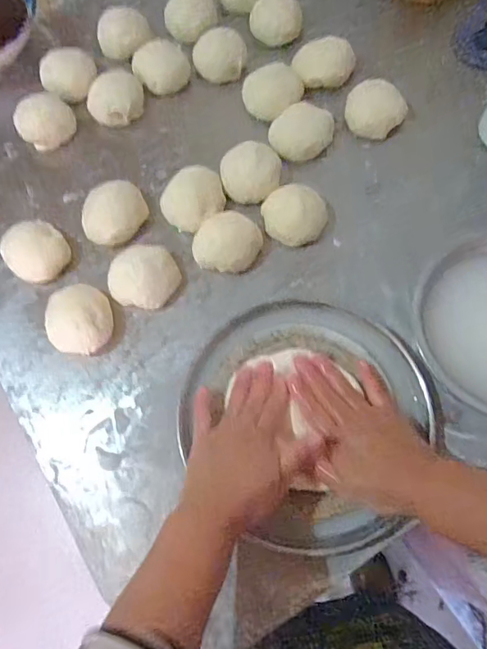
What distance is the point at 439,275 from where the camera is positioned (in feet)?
1.683

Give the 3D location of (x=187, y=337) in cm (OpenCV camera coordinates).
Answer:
(-6.1, 1.4, 54.3)

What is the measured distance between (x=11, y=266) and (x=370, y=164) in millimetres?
431

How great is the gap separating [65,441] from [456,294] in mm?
423

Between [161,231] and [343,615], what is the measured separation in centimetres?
45.8

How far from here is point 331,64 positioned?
24.65 inches

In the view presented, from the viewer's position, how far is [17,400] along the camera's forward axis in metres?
0.517

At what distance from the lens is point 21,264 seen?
21.56 inches

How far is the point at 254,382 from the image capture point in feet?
1.601

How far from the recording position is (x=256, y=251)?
21.87 inches

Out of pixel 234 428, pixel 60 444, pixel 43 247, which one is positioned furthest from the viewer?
pixel 43 247

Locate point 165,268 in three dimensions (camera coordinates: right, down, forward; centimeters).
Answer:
(-8.3, -6.0, 53.0)

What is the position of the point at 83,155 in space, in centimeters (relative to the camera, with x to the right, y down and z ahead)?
(-19.9, -21.0, 61.9)

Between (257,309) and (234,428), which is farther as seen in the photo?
(257,309)

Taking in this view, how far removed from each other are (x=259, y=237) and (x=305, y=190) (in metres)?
0.071

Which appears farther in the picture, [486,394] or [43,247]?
[43,247]

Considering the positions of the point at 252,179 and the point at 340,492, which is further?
the point at 252,179

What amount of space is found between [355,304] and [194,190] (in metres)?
0.217

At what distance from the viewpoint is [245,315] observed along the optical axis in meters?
0.526

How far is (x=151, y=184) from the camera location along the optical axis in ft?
1.963

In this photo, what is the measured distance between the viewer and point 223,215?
0.550m

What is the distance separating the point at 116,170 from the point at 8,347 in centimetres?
24.4

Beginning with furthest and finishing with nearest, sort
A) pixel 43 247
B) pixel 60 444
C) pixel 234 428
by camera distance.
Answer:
1. pixel 43 247
2. pixel 60 444
3. pixel 234 428
